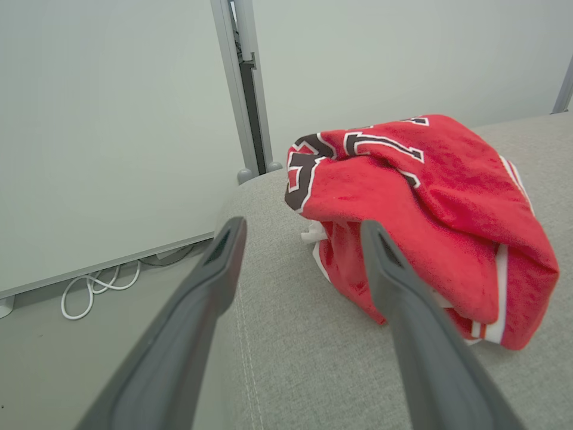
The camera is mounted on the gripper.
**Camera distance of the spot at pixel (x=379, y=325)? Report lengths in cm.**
21.7 cm, roughly.

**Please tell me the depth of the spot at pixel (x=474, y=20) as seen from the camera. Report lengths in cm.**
68.1 cm.

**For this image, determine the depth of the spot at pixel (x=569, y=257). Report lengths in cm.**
About 23.8 cm.

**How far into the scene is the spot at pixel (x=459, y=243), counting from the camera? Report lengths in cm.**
Its depth is about 17.1 cm.

